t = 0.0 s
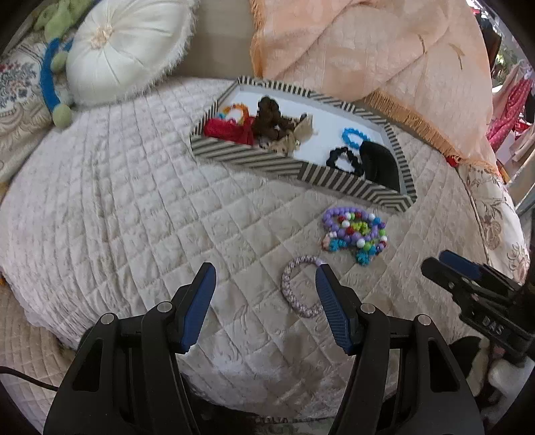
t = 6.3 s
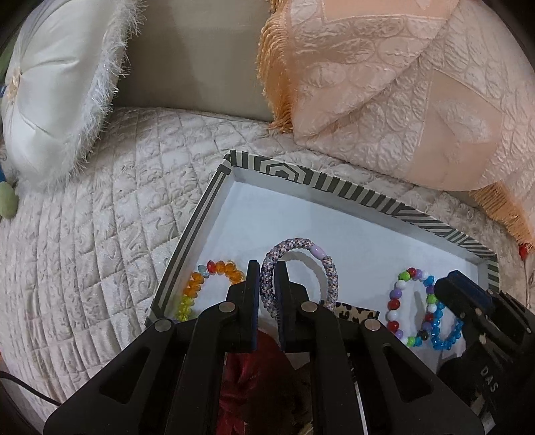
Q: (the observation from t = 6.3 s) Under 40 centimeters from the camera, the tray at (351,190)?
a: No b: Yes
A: b
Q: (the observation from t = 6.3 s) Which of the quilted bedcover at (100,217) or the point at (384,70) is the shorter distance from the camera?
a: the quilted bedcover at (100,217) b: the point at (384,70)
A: b
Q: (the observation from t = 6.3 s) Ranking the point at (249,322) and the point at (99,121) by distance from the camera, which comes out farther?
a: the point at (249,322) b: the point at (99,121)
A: b
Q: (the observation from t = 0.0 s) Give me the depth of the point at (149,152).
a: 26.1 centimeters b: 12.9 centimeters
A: a
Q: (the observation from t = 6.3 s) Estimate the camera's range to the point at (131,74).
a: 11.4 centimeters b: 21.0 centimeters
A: b
